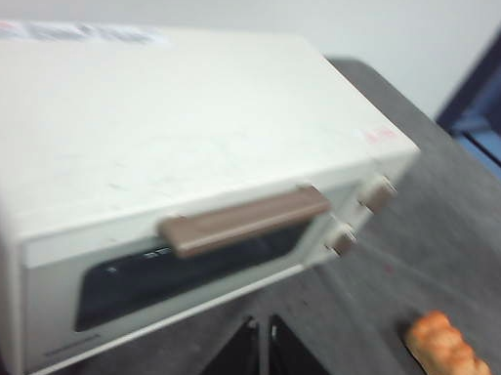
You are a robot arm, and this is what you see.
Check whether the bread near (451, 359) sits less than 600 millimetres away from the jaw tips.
yep
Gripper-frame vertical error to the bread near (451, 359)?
down 238 millimetres
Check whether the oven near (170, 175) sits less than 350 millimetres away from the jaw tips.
yep
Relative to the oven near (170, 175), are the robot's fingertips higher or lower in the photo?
lower
